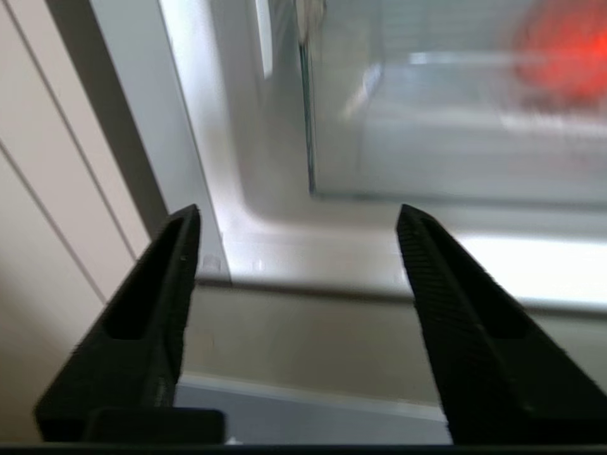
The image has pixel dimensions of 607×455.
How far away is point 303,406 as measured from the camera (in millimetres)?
236

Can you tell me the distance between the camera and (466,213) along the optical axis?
225mm

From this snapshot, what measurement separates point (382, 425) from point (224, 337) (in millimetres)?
103

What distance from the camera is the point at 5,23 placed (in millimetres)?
172

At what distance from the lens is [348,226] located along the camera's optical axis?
0.758 feet

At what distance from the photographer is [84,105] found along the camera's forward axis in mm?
207

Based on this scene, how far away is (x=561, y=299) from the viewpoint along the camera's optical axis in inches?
10.19

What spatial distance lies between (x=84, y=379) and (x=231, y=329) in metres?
0.190

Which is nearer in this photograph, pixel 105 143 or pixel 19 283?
pixel 105 143

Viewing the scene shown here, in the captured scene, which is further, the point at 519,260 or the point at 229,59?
the point at 519,260

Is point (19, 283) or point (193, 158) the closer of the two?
point (193, 158)

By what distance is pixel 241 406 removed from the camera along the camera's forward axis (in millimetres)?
241

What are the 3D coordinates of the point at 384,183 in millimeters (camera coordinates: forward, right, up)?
(217, 41, 23)

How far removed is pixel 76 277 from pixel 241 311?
17.1 centimetres

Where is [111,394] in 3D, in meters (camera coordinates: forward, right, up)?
(0.063, -0.030, -0.026)

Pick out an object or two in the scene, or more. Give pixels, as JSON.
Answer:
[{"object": "fruit", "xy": [580, 50]}]

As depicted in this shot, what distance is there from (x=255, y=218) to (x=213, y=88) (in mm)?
79

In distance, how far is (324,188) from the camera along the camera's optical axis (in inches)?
8.63
